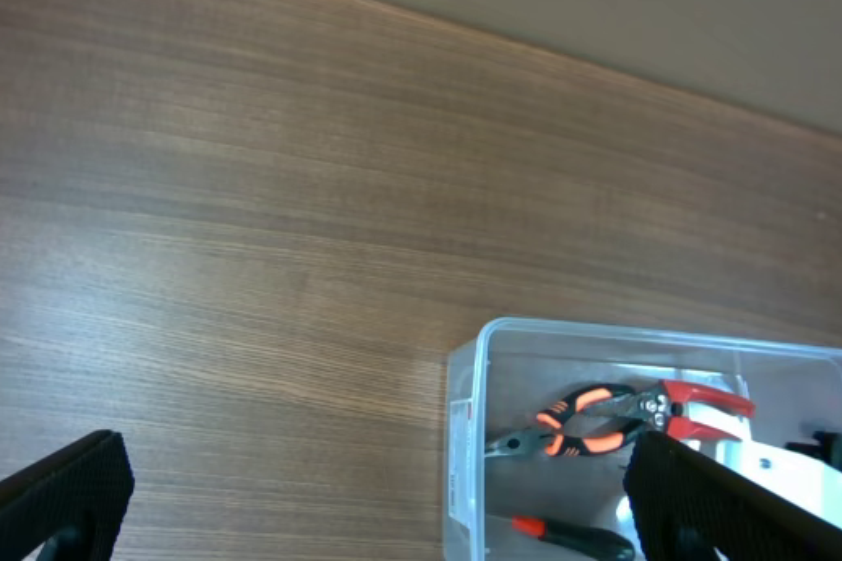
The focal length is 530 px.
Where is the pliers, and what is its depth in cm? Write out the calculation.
Location: (651, 407)
Edges: (617, 384), (620, 446)
Apparent size = sqrt((620 - 617)^2 + (446 - 384)^2) = 62 px
Real size: about 4.9 cm
Depth = focal length * real size / apparent size = 530 * 4.9 / 62 = 41.9 cm
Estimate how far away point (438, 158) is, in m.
0.478
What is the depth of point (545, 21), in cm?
50.8
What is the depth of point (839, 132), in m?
0.585
